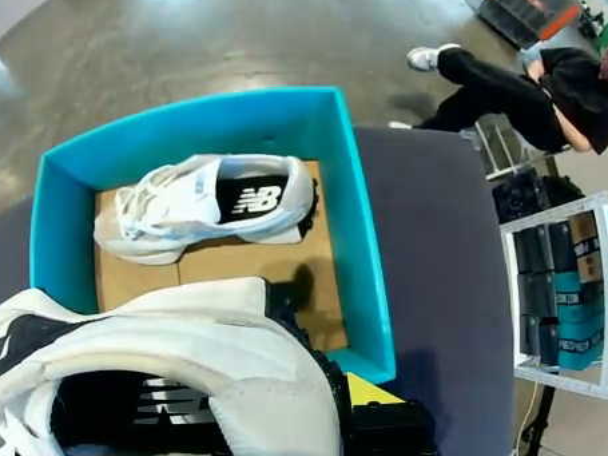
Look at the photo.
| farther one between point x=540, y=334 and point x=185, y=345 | point x=540, y=334 |
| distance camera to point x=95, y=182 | 0.327 m |
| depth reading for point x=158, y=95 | 1.289 m |
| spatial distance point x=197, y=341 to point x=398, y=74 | 1.832 m |
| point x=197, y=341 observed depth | 0.073 m |
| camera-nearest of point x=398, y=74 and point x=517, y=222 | point x=517, y=222 |
